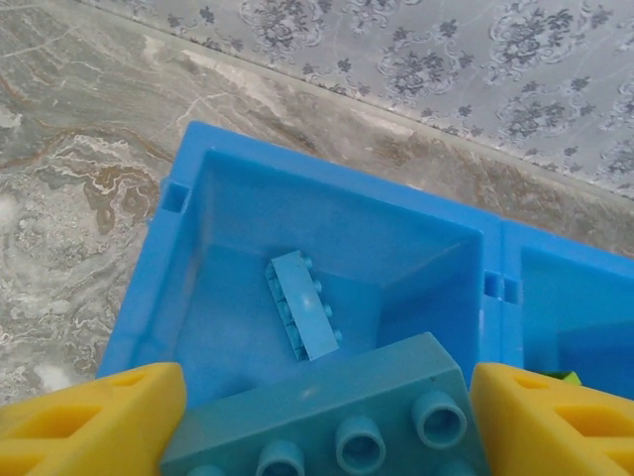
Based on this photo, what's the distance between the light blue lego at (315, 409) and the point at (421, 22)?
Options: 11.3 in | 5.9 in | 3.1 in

11.3 in

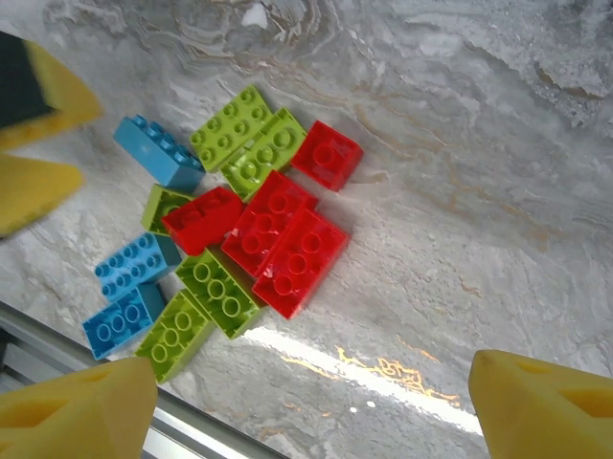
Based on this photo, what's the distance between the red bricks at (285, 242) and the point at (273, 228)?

0.5 in

